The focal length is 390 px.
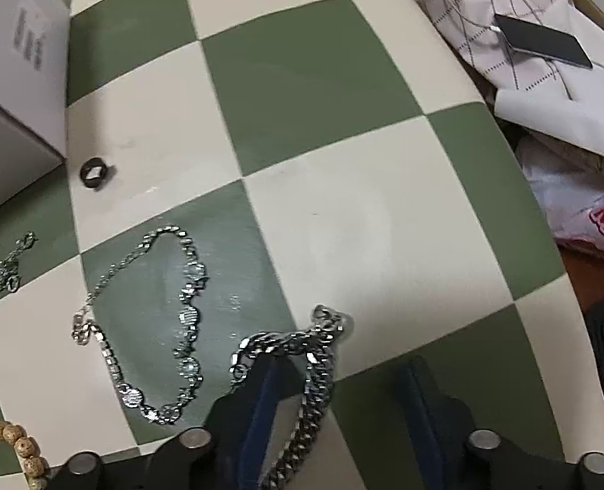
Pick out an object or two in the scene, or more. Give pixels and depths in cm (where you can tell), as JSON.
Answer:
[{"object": "gem-set silver bracelet", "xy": [165, 323]}, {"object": "wooden bead bracelet", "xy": [8, 455]}, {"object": "dark ring", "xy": [93, 171]}, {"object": "phone", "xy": [543, 41], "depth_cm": 42.2}, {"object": "heavy silver chain bracelet", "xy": [307, 399]}]

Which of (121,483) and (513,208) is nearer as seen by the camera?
(121,483)

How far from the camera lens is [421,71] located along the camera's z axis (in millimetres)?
151

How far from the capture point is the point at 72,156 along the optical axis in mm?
157

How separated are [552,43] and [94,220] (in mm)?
597

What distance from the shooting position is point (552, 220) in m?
0.497

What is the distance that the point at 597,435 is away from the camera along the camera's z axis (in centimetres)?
11.1

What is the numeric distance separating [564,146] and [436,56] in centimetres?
39.5

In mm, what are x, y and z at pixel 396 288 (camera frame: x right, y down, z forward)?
(33, 15, 132)

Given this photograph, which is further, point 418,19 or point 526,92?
point 526,92

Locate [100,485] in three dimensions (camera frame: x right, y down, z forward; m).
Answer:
(-0.045, 0.050, 0.063)

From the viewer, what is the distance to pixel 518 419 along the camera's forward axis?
0.384 feet

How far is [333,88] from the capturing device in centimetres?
15.2

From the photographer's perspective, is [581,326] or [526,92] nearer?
[581,326]

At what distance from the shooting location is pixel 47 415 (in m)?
0.131

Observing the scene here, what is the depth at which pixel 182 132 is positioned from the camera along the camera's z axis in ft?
0.502

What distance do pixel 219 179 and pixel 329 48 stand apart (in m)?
0.076

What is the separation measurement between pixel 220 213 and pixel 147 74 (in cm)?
8.5
